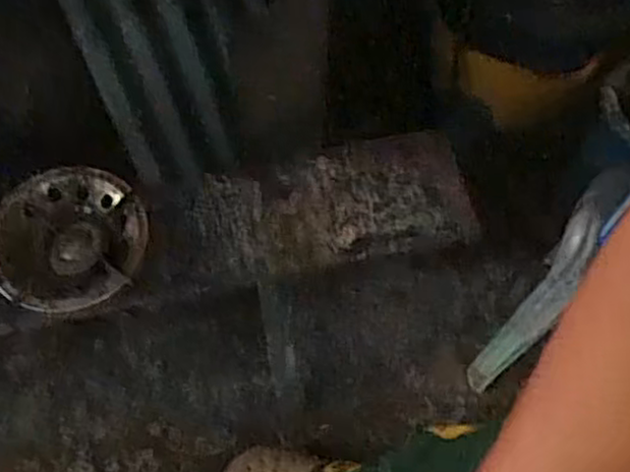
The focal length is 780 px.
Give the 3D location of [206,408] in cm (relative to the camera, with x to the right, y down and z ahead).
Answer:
(-18.1, 28.6, 128.3)

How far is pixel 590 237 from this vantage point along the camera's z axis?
1040 mm

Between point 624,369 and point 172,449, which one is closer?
point 624,369

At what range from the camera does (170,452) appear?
1285 mm

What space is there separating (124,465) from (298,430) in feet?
0.97

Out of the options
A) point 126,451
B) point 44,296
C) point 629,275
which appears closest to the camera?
point 629,275

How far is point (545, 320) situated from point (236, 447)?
548 millimetres

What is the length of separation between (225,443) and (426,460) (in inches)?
13.55

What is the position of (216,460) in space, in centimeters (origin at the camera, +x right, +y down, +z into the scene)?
(-16.6, 37.7, 129.9)

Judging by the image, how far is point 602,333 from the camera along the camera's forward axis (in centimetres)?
36.9

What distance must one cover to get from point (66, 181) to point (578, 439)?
0.85m

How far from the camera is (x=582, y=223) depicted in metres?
1.04

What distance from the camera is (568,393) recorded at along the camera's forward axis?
0.37 meters

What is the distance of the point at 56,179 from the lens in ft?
3.48

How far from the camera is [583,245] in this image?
1.04 meters

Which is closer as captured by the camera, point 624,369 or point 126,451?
point 624,369

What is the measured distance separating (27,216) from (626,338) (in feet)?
2.83

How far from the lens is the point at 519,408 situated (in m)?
0.39

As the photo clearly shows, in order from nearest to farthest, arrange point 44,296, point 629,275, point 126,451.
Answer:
1. point 629,275
2. point 44,296
3. point 126,451

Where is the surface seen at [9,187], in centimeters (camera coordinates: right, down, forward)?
(-43.2, -6.8, 108.4)

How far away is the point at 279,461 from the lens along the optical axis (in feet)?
4.14

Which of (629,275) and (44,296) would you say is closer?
(629,275)

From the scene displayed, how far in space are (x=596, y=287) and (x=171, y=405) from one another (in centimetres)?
101.7
